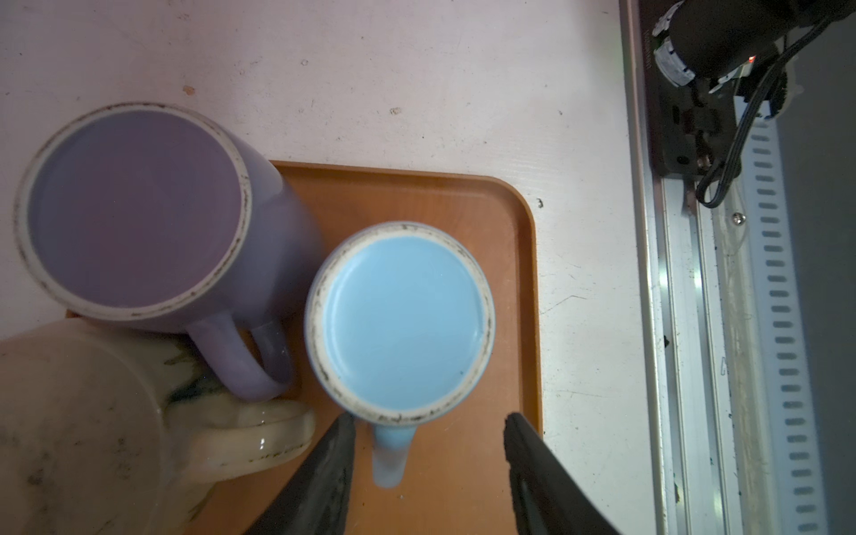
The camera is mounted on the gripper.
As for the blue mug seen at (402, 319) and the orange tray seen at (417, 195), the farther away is the orange tray.
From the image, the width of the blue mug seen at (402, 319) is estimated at 2.2 inches.
